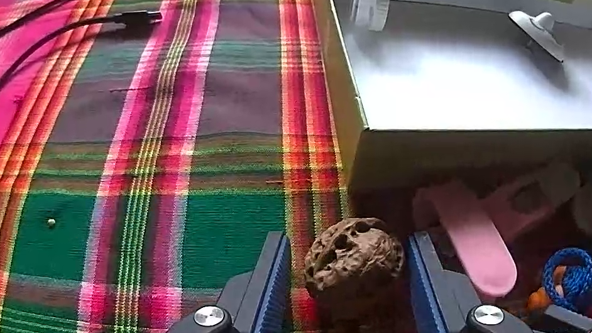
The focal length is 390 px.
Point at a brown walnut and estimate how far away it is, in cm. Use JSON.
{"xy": [354, 269], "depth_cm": 10.2}
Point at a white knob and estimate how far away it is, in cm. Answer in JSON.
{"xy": [539, 31], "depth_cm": 21.1}
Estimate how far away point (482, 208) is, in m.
0.127
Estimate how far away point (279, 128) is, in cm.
16.2
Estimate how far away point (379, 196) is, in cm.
14.7
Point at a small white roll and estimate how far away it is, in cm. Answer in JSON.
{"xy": [371, 4], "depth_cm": 19.4}
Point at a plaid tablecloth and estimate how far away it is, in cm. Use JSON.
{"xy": [96, 156], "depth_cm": 13.9}
